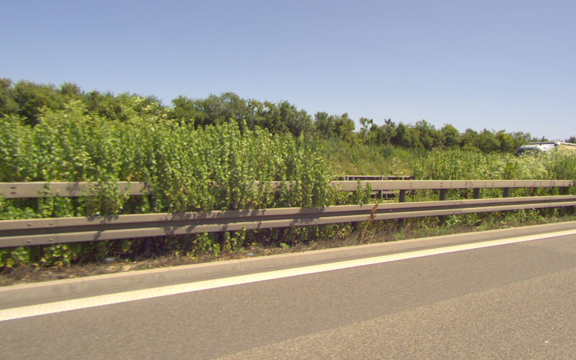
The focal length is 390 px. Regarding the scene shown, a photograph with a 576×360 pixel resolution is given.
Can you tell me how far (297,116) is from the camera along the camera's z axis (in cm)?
3786

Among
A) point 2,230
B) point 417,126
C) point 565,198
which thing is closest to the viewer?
point 2,230

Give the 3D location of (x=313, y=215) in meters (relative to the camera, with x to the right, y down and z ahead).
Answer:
(0.43, 0.58, 6.78)

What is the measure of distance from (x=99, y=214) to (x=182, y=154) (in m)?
1.35

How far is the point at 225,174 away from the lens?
5804 mm

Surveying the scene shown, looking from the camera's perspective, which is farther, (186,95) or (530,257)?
(186,95)

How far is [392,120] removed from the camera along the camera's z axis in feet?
151

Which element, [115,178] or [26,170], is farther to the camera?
[115,178]

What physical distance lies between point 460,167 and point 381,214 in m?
5.73

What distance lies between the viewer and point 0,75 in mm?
26136

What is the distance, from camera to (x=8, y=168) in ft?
15.2

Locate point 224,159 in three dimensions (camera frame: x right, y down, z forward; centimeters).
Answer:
(-98, -30, 593)

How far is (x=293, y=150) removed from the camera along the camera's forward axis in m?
6.69

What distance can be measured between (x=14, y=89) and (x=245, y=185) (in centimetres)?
2788

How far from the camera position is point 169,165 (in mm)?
5450

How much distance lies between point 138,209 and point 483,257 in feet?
17.9

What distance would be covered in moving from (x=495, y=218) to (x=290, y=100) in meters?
31.3

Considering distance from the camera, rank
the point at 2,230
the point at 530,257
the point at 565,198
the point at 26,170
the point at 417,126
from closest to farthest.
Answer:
the point at 2,230, the point at 26,170, the point at 530,257, the point at 565,198, the point at 417,126

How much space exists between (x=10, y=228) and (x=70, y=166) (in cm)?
101

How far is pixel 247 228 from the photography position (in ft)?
22.0

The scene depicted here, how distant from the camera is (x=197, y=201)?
569 centimetres

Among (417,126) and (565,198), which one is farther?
(417,126)

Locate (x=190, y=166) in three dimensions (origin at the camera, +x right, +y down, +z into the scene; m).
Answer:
(-1.41, -0.19, 5.56)
